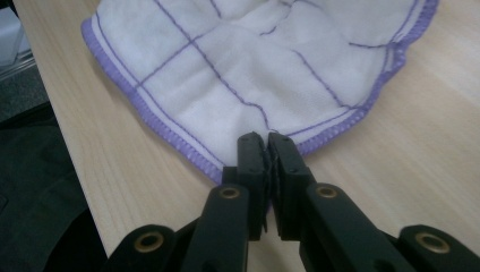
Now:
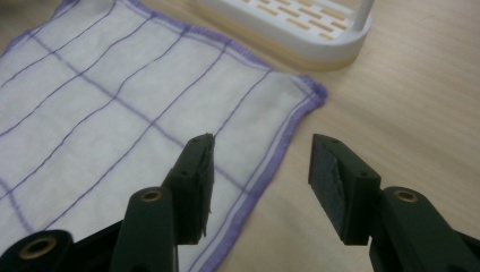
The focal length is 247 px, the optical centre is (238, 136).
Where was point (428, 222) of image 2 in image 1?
on the gripper
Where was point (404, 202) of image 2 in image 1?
on the gripper
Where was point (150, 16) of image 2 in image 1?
out of view
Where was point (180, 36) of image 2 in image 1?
out of view
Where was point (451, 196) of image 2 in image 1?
out of view
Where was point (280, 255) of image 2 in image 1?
out of view
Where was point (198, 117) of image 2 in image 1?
[477, 68]
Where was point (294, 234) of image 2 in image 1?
out of view
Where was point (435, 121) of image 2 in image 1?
out of view
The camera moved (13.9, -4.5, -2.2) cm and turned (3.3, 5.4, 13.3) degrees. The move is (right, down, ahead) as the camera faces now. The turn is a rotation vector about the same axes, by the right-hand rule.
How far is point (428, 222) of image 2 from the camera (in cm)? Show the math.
In image 1: it moves with the camera, so can't triangulate
Estimated depth ≈ 5.7 cm
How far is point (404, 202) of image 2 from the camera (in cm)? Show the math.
In image 1: it moves with the camera, so can't triangulate
Estimated depth ≈ 6.3 cm
